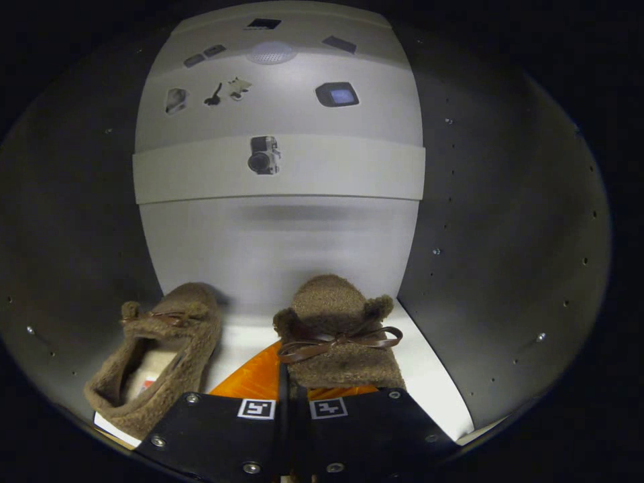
How far away does the spot at <439, 365> sit from the point where this was shot?
18 cm
what's the gap in depth from the spot at <273, 119> to the spot at <211, 246>
4 cm
How far is the spot at <169, 178> from where the picture was taken?
19 cm
